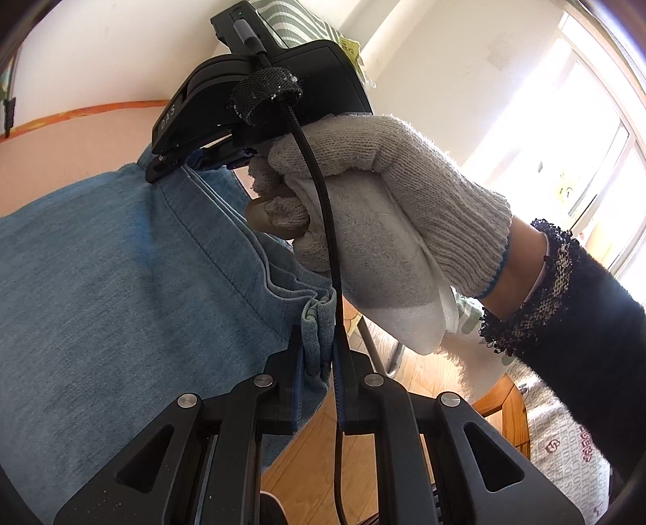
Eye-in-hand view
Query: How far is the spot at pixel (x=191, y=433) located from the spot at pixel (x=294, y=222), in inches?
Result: ~4.1 inches
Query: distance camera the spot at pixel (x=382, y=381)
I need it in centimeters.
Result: ~7.1 centimeters
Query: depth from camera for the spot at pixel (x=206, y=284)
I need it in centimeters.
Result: ~15.8 centimeters
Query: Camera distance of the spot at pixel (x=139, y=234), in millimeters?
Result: ~157 millimeters
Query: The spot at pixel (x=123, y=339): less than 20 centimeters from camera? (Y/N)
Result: Y
